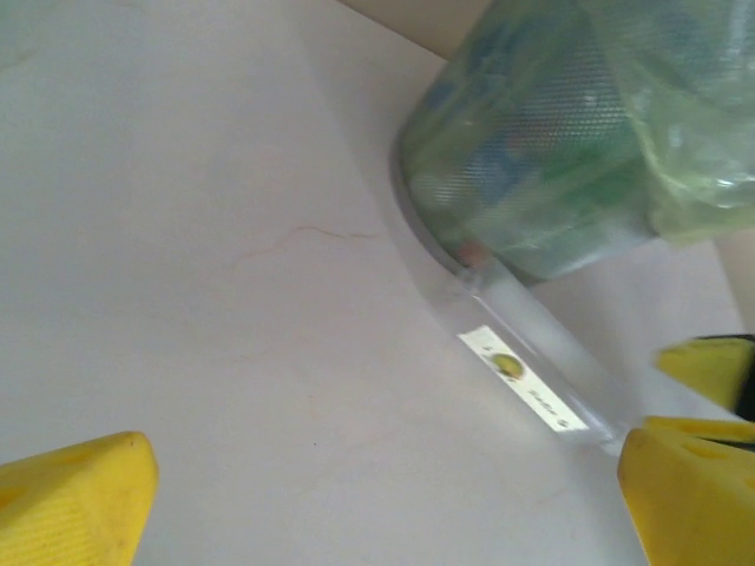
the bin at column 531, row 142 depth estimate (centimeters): 30
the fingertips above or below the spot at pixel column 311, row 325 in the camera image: below
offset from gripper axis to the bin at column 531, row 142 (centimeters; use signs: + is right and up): 10, 2
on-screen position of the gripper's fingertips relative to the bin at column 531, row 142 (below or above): below
